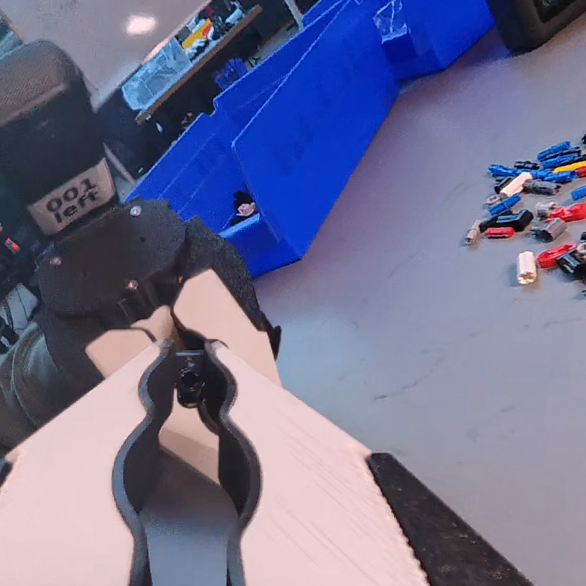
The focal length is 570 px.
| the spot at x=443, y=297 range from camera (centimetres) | 31 |
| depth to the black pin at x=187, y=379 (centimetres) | 14 |
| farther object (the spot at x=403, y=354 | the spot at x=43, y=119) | spot at x=403, y=354 |
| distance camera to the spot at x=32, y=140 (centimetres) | 21 |
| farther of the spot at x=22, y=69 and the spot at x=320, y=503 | spot at x=22, y=69 |
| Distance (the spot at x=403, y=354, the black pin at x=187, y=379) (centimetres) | 17 |
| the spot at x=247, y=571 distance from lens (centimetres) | 7 |
